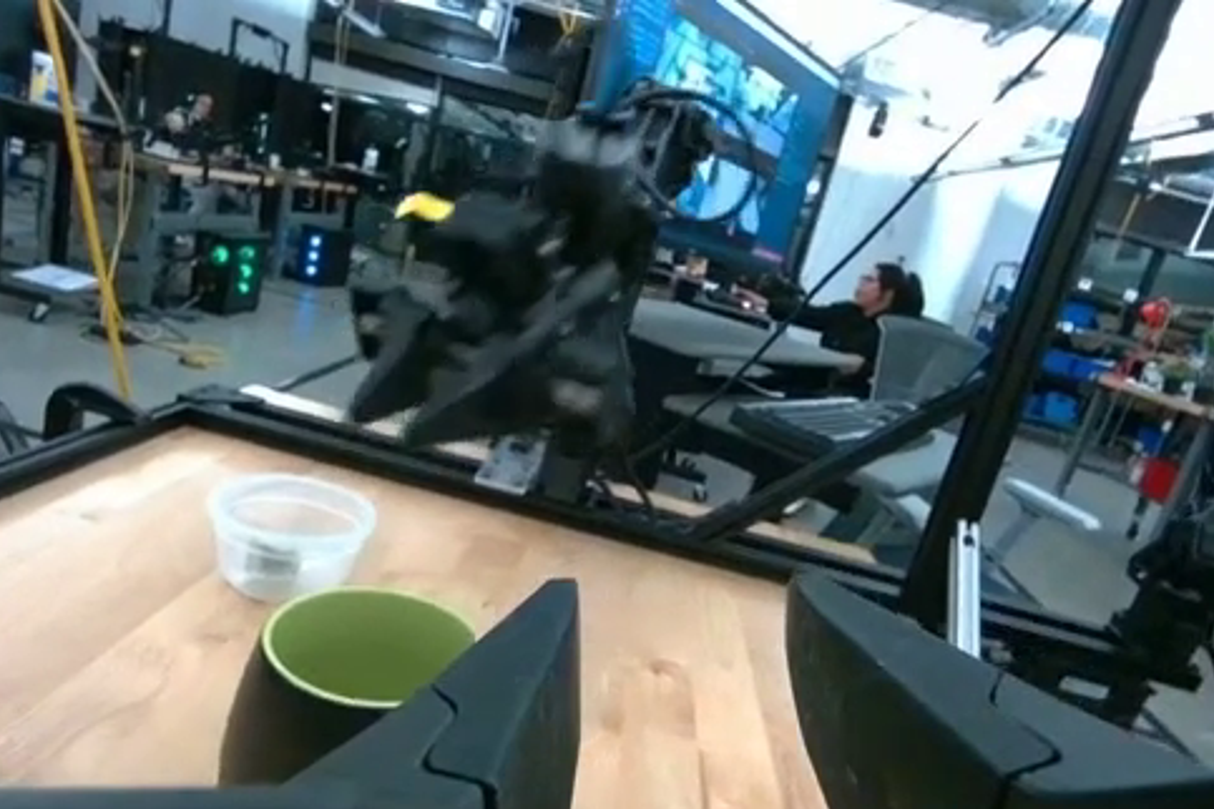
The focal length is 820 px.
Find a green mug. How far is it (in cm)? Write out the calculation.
Position in the image: (358, 644)
Opposite edges: (223, 737), (420, 601)
Span in pixels = √((420 − 223)² + (737 − 601)²) = 239 px
True span ≈ 9.1 cm
Distance = focal length × true span / span in pixels = 820 × 9.1 / 239 = 31.2 cm
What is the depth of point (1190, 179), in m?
4.364
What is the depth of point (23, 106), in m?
3.362
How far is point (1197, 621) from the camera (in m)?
0.729
